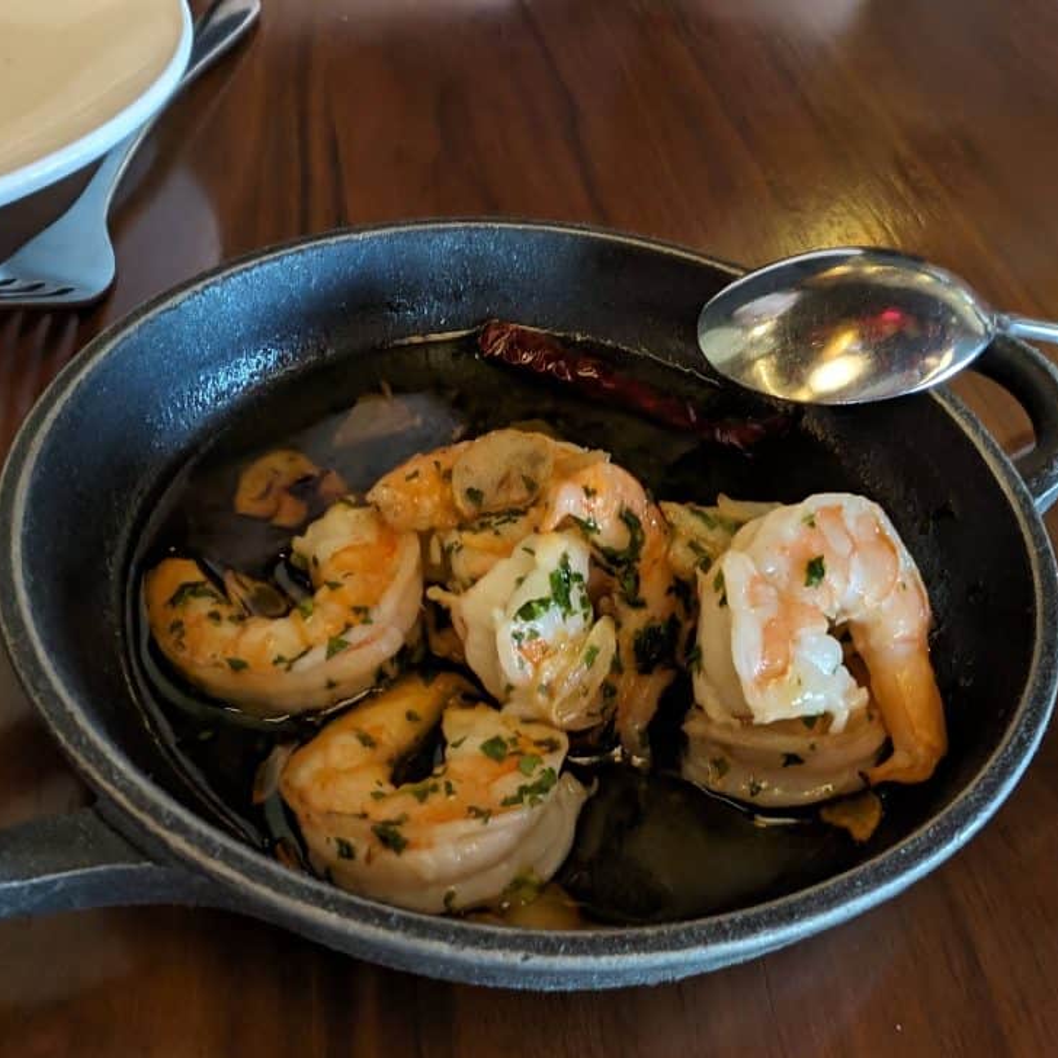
**Edge to edge, how wide is the shrimp at (551, 502) (inches)? Roughly is fine.**
2 inches

**Tell me how long the dried red chili pepper at (615, 384) is, end to end. Give it in inches. Roughly is fine.**
3 inches

**farther from camera: the pan rim at (497, 941) or the skillet handle at (1042, 414)?**
The skillet handle

**Straight-line distance, the pan rim at (497, 941) to the shrimp at (551, 502) (inches)? Roughly is fine.**
4 inches

**closer one? the shrimp at (551, 502) / the dried red chili pepper at (615, 384)**
The shrimp

